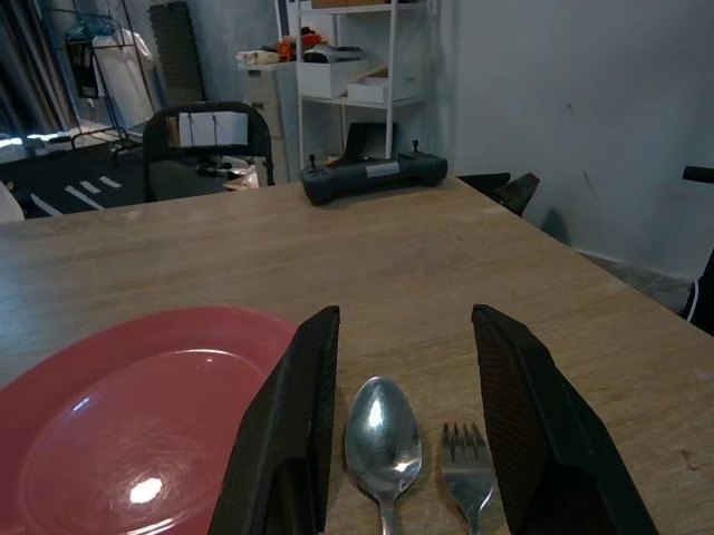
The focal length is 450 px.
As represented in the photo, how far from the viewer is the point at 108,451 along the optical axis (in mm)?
255

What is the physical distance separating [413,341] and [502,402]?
0.817ft

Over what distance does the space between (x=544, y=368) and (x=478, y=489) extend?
16.5cm

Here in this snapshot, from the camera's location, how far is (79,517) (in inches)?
8.64

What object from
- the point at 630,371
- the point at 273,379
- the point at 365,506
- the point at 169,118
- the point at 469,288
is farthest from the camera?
the point at 169,118

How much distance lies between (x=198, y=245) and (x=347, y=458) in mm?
343

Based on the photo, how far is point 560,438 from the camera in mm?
67

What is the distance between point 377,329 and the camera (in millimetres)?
349

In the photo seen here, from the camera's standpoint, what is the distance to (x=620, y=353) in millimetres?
309

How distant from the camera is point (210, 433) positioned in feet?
0.858

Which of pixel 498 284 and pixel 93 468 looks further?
pixel 498 284

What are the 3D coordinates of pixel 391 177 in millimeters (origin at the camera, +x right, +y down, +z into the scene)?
(41, -112, 624)

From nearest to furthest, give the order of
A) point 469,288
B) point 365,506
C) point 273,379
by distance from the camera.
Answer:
point 273,379 < point 365,506 < point 469,288

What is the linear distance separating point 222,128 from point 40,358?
109.3 centimetres

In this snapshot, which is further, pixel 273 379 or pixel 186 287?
pixel 186 287

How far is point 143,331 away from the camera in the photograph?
33.9cm

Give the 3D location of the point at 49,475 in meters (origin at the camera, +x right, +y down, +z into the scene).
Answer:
(-0.166, 0.115, 0.242)

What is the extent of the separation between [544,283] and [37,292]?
0.472m

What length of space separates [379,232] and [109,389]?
0.309m

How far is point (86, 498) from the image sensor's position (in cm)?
22.9

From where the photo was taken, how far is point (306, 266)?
44.9cm

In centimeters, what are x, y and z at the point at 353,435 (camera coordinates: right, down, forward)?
(-0.4, 9.1, 23.5)

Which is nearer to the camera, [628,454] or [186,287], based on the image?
[628,454]
